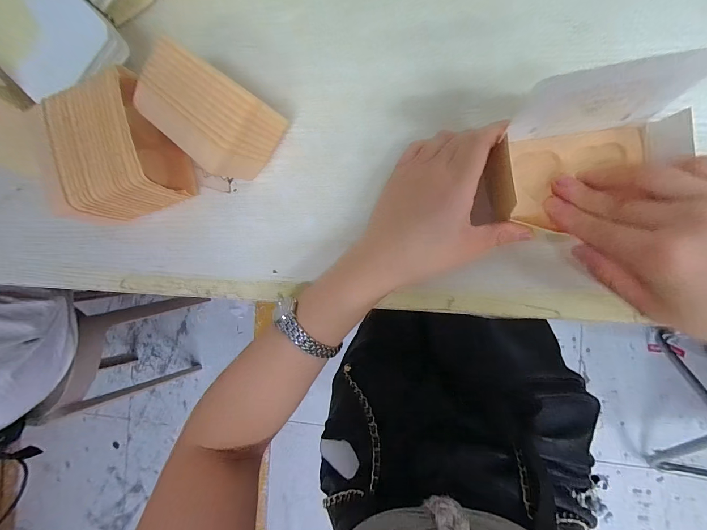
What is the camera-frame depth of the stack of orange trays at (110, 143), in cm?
28.2
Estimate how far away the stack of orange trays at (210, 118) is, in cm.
27.1
